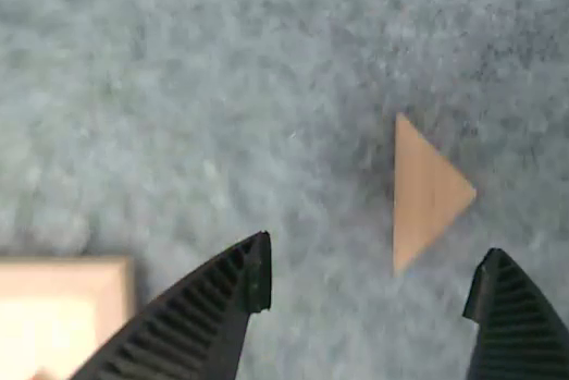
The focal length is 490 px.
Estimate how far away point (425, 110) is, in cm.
15.9
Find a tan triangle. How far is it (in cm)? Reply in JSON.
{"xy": [425, 193], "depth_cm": 15.3}
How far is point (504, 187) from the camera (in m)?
0.16
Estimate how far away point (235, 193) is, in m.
0.16
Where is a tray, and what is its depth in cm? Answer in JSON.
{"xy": [36, 265], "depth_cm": 15.9}
